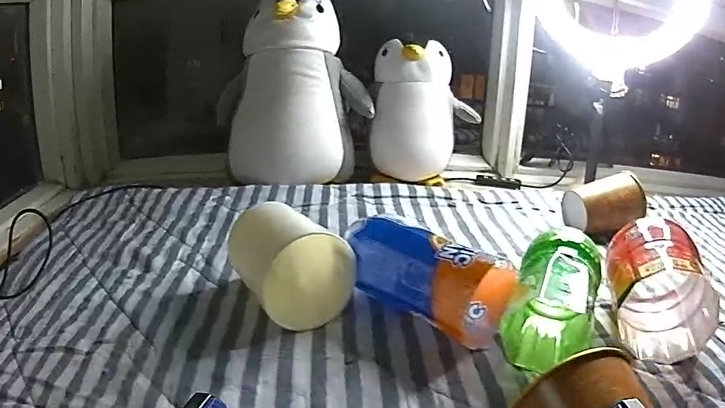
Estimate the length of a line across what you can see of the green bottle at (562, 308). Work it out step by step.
Real size ≈ 5.1 cm
Edge pixels: (517, 293), (595, 319)
Apparent size = √((595 − 517)² + (319 − 293)²) = 82 px
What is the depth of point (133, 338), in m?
0.281
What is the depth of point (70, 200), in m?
0.489
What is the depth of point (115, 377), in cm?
24.4
